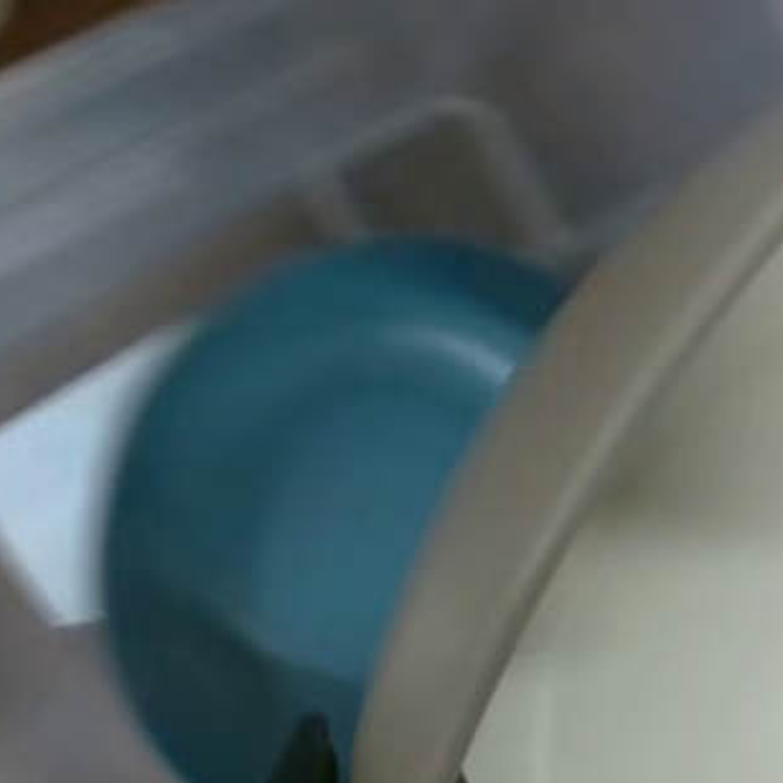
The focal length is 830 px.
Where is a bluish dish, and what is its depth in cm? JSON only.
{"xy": [329, 392], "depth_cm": 30.7}
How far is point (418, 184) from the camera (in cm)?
32.3
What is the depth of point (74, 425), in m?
0.292
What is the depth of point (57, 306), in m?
0.291
